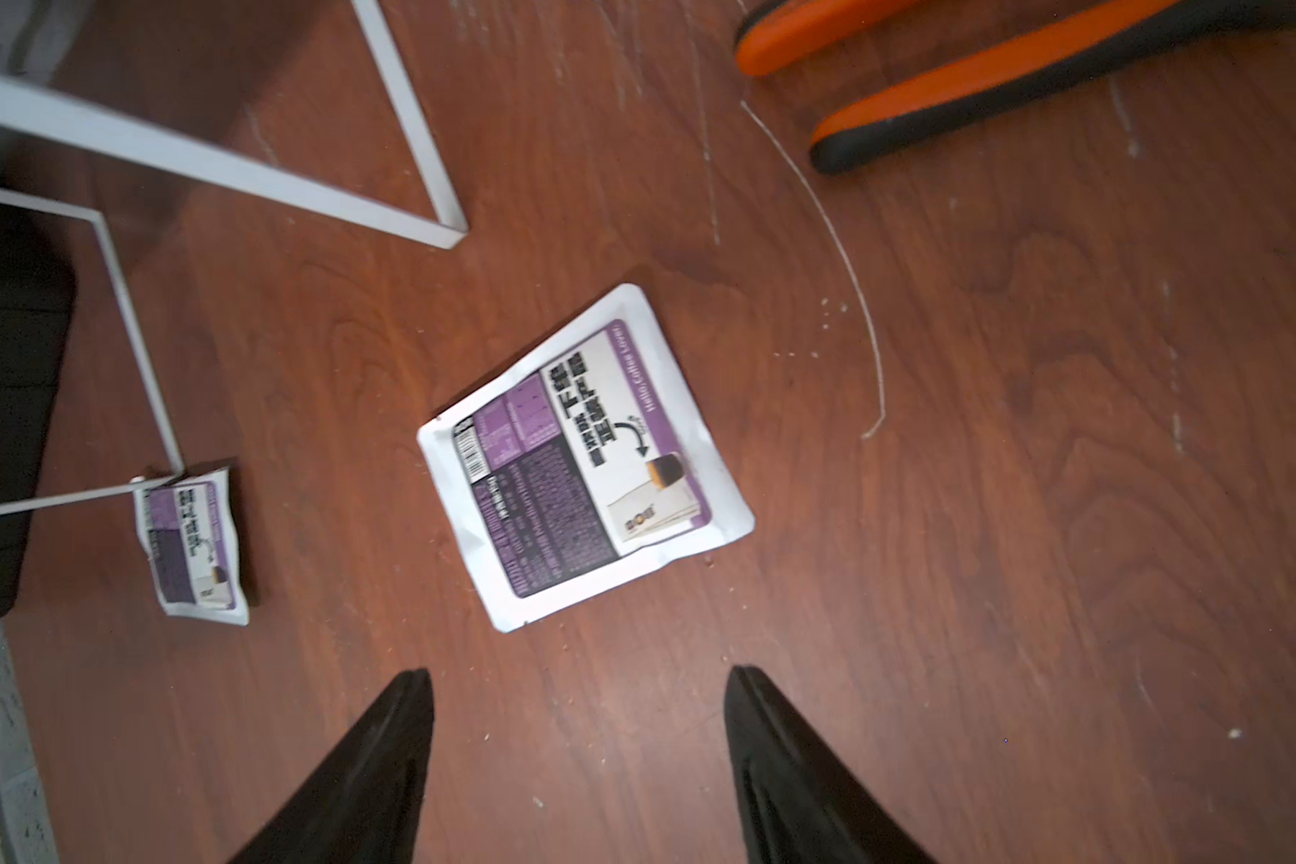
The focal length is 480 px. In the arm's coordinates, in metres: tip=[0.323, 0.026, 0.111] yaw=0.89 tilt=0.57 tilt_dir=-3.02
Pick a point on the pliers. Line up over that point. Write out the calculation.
Pliers: pixel (1120, 31)
Spot straight below the gripper: (696, 546)
Error right in the picture ≈ 0.102 m
Error up in the picture ≈ 0.136 m
Picture right, in the arm's axes = (cos(yaw), sin(yaw)) = (cos(0.89), sin(0.89)) = (0.629, 0.777)
Picture up, in the arm's axes = (-sin(yaw), cos(yaw)) = (-0.777, 0.629)
Move = error right * picture right + error up * picture up = 0.102 * (0.629, 0.777) + 0.136 * (-0.777, 0.629) = (-0.042, 0.165) m
Goal = tip + move = (0.323, 0.026) + (-0.042, 0.165) = (0.281, 0.191) m
Length of the move = sqrt((-0.042)^2 + 0.165^2) = 0.170 m
Lined up already (within 0.02 m)? 0.170 >= 0.02, so no
